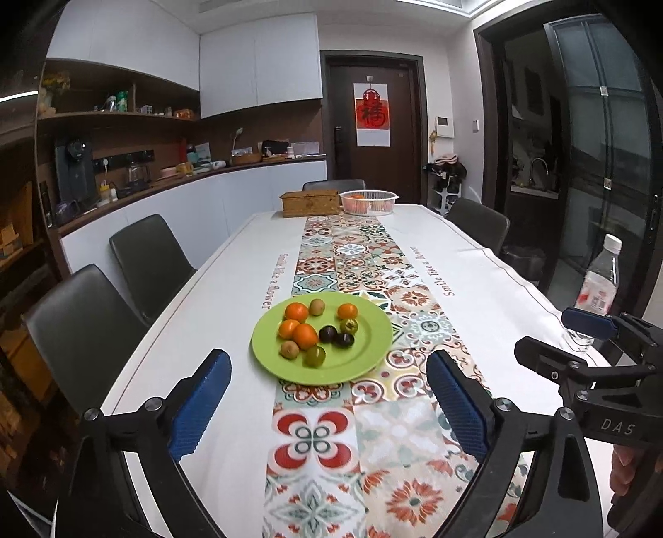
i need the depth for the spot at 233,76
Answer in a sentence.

In camera coordinates, the spot at 233,76 has a depth of 1457 mm.

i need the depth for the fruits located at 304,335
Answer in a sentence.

In camera coordinates, the fruits located at 304,335 has a depth of 363 mm.

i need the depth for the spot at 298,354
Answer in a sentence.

In camera coordinates, the spot at 298,354 has a depth of 373 mm.

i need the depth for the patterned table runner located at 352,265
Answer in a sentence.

In camera coordinates, the patterned table runner located at 352,265 has a depth of 649 mm.

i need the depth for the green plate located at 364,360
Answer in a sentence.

In camera coordinates, the green plate located at 364,360 has a depth of 340 mm.

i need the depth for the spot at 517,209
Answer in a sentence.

In camera coordinates, the spot at 517,209 has a depth of 1720 mm.

